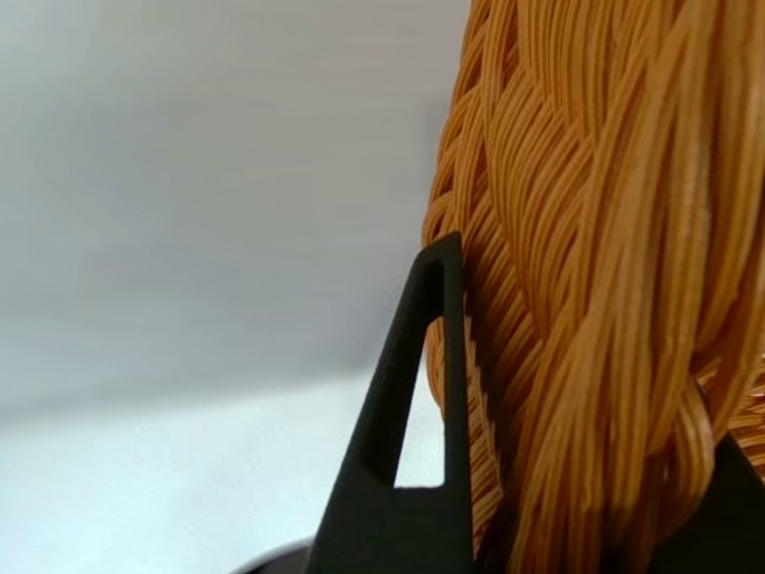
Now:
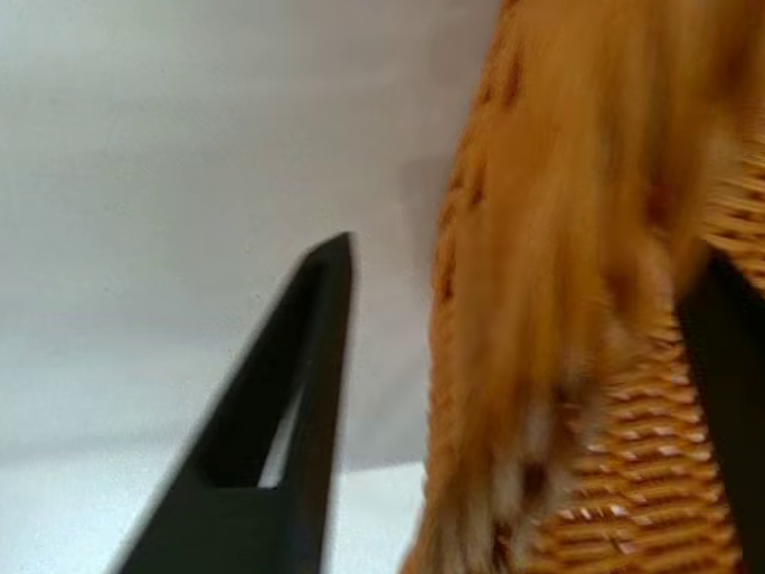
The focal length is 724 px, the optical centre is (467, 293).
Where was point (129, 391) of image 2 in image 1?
[48, 276]
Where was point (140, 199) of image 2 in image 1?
[29, 73]
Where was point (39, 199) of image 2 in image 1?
out of view
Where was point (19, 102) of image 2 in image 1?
out of view
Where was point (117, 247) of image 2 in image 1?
[15, 124]
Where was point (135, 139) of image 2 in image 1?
[16, 11]
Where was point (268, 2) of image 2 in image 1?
out of view
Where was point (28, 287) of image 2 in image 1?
out of view
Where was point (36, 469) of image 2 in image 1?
out of view
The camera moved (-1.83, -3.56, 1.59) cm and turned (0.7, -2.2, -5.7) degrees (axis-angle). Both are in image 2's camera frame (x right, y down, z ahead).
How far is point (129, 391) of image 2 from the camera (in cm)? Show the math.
Same point in image 1: (48, 276)
Lens distortion: small
Corrected for the turn = (48, 276) rotated by (-0.7, 2.2, 5.7) degrees = (88, 246)
Shift in y = 246 - 391 = -145 px
Pixels from centre = 246 - 293 = -47 px
Depth = (focal length · move down - pixels from centre · move ahead) / shift = (724 · (-3.56) - (-47) · 1.59) / (-145) = (-2577.44 - (-74.73)) / (-145) = -2502.71 / (-145) = 17.3 cm
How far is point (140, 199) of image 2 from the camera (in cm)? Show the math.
Same point in image 1: (29, 73)
Lens distortion: small
Corrected for the turn = (29, 73) rotated by (-0.7, 2.2, 5.7) degrees = (90, 47)
Shift in y = 47 - 199 = -152 px
Pixels from centre = 47 - 293 = -246 px
Depth = (focal length · move down - pixels from centre · move ahead) / shift = (724 · (-3.56) - (-246) · 1.59) / (-152) = (-2577.44 - (-391.14)) / (-152) = -2186.3 / (-152) = 14.4 cm
